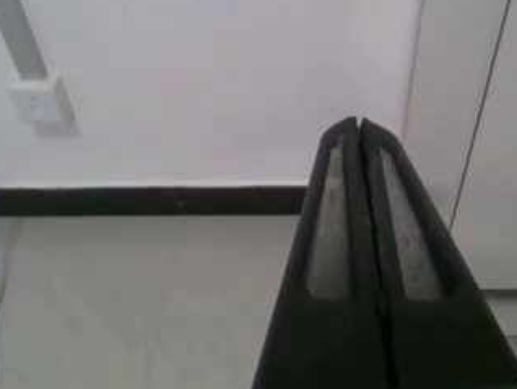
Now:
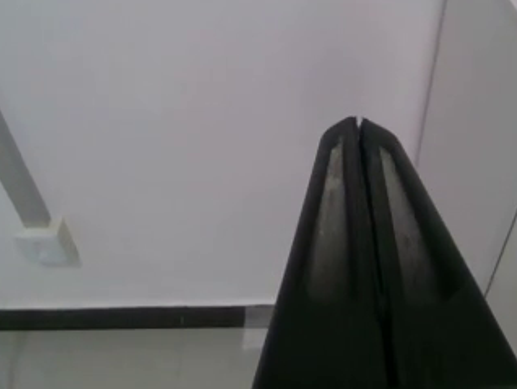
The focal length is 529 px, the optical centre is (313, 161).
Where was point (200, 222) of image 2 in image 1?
[200, 78]
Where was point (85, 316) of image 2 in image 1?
[83, 199]
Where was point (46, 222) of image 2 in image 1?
[42, 76]
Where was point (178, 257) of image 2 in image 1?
[177, 125]
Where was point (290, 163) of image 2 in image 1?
[290, 2]
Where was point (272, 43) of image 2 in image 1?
out of view
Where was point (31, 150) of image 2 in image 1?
out of view
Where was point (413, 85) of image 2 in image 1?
out of view
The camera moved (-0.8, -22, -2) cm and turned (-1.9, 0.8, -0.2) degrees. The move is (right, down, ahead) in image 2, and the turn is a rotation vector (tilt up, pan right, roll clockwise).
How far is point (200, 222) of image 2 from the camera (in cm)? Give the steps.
Match in image 1: (200, 78)
Lens distortion: small
Corrected for the turn = (200, 78) rotated by (1.9, -0.8, 0.2) degrees = (192, 59)
Shift in y = 59 - 222 = -163 px
Pixels from centre = 59 - 161 = -102 px
Depth = (focal length * move down - pixels from centre * move ahead) / shift = (529 * (-22) - (-102) * (-2)) / (-163) = (-11638 - 204) / (-163) = -11842 / (-163) = 72.7 cm
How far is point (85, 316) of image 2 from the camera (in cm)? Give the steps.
Match in image 1: (83, 199)
Lens distortion: small
Corrected for the turn = (83, 199) rotated by (1.9, -0.8, 0.2) degrees = (74, 181)
Shift in y = 181 - 316 = -135 px
Pixels from centre = 181 - 161 = 20 px
Depth = (focal length * move down - pixels from centre * move ahead) / shift = (529 * (-22) - 20 * (-2)) / (-135) = (-11638 - (-40)) / (-135) = -11598 / (-135) = 85.9 cm
